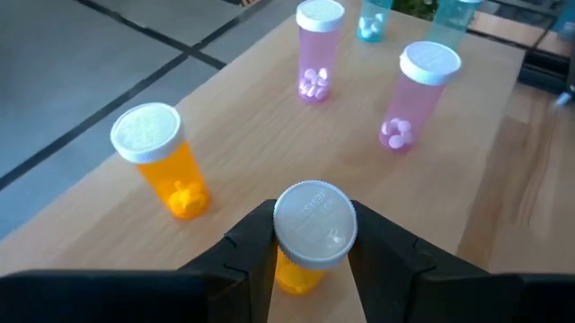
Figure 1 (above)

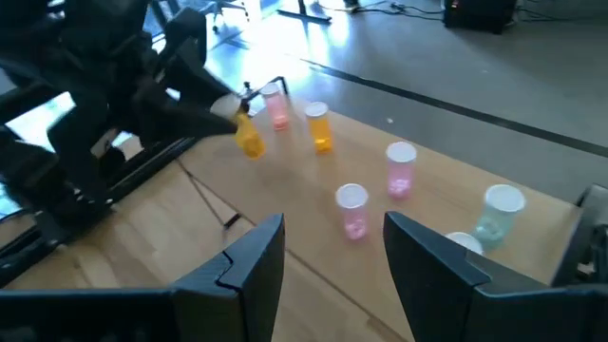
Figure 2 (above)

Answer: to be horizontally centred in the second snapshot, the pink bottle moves left.
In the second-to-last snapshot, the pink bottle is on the right.
